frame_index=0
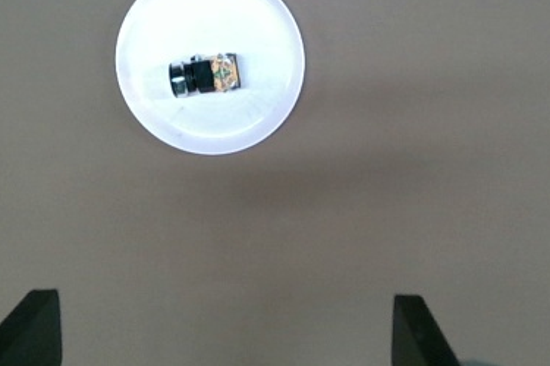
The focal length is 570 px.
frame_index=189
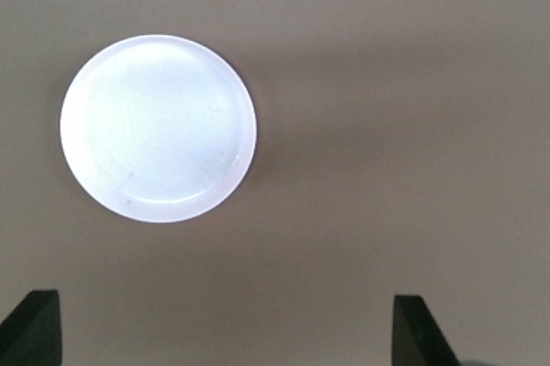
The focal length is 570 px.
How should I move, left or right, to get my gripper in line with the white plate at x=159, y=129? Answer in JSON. {"estimate": "left"}
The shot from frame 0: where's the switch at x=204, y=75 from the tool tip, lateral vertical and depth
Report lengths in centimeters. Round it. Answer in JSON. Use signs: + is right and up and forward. {"right_cm": -5, "up_cm": 4, "forward_cm": 40}
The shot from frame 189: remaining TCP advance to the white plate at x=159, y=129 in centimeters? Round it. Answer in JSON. {"estimate_cm": 40}
